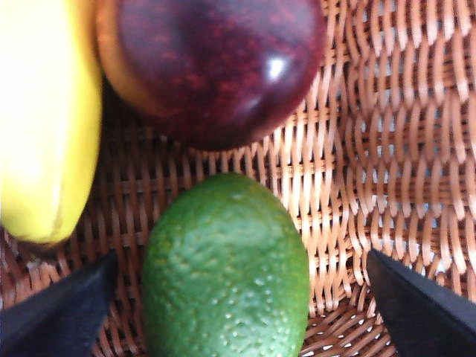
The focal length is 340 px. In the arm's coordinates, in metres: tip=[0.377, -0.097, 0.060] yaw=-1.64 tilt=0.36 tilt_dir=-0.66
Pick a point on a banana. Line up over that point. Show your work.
Banana: at (44, 111)
Spot straight below the gripper: (246, 259)
Gap right in the picture ~ -0.060 m
Gap up in the picture ~ 0.050 m
Picture right, in the arm's axes = (cos(yaw), sin(yaw)) = (cos(-1.64), sin(-1.64)) = (-0.069, -0.998)
Picture up, in the arm's axes = (-sin(yaw), cos(yaw)) = (0.998, -0.069)
Move = gap right * picture right + gap up * picture up = -0.060 * (-0.069, -0.998) + 0.050 * (0.998, -0.069) = (0.054, 0.056) m
New position = tip + move = (0.377, -0.097) + (0.054, 0.056) = (0.431, -0.041) m
Distance to move = sqrt(0.054**2 + 0.056**2) = 0.078 m
Already lined up (within 0.02 m)? 0.078 >= 0.02, so no
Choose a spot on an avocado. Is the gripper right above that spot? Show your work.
Avocado: at (227, 271)
Spot straight below the gripper: (246, 259)
Gap right in the picture ~ -0.010 m
Gap up in the picture ~ 0.003 m
Picture right, in the arm's axes = (cos(yaw), sin(yaw)) = (cos(-1.64), sin(-1.64)) = (-0.069, -0.998)
Picture up, in the arm's axes = (-sin(yaw), cos(yaw)) = (0.998, -0.069)
Move = gap right * picture right + gap up * picture up = -0.010 * (-0.069, -0.998) + 0.003 * (0.998, -0.069) = (0.004, 0.010) m
New position = tip + move = (0.377, -0.097) + (0.004, 0.010) = (0.381, -0.087) m
Distance to move = sqrt(0.004**2 + 0.010**2) = 0.011 m
Lined up (within 0.02 m)? 0.011 < 0.02, so yes
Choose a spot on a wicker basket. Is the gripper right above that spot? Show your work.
Wicker basket: at (387, 149)
Spot straight below the gripper: (246, 259)
Gap right in the picture ~ 0.059 m
Gap up in the picture ~ 0.040 m
Picture right, in the arm's axes = (cos(yaw), sin(yaw)) = (cos(-1.64), sin(-1.64)) = (-0.069, -0.998)
Picture up, in the arm's axes = (-sin(yaw), cos(yaw)) = (0.998, -0.069)
Move = gap right * picture right + gap up * picture up = 0.059 * (-0.069, -0.998) + 0.040 * (0.998, -0.069) = (0.036, -0.062) m
New position = tip + move = (0.377, -0.097) + (0.036, -0.062) = (0.413, -0.159) m
Distance to move = sqrt(0.036**2 + (-0.062)**2) = 0.072 m
Lined up (within 0.02 m)? 0.072 >= 0.02, so no
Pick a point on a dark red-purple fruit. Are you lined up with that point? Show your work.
Dark red-purple fruit: at (216, 67)
Spot straight below the gripper: (246, 259)
Gap right in the picture ~ -0.014 m
Gap up in the picture ~ 0.059 m
Picture right, in the arm's axes = (cos(yaw), sin(yaw)) = (cos(-1.64), sin(-1.64)) = (-0.069, -0.998)
Picture up, in the arm's axes = (-sin(yaw), cos(yaw)) = (0.998, -0.069)
Move = gap right * picture right + gap up * picture up = -0.014 * (-0.069, -0.998) + 0.059 * (0.998, -0.069) = (0.060, 0.010) m
New position = tip + move = (0.377, -0.097) + (0.060, 0.010) = (0.437, -0.087) m
Distance to move = sqrt(0.060**2 + 0.010**2) = 0.061 m
Lined up (within 0.02 m)? 0.061 >= 0.02, so no
